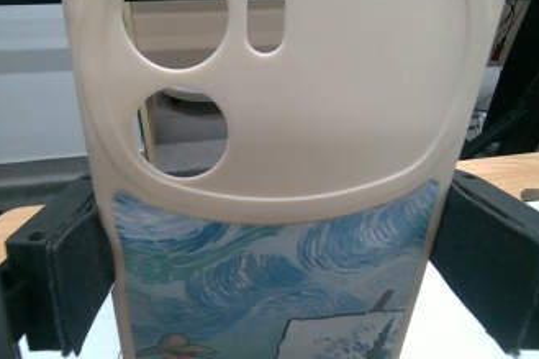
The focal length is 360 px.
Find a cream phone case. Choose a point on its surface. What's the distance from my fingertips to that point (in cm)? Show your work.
Where the fingertips would meet: at (267, 185), depth ≈ 11.4 cm
Cream phone case: at (282, 169), depth ≈ 6.9 cm
Forward = object depth − fingertip depth = 6.9 − 11.4 = -4.5 cm
Right of the fingertips ≈ -0.1 cm
Down from the fingertips ≈ -0.6 cm
Distance = √(forward² + right² + down²) = √((-4.5)² + (-0.1)² + (-0.6)²) = 4.5 cm
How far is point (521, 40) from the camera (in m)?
1.14
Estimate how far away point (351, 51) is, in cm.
6.2
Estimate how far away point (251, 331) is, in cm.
8.1
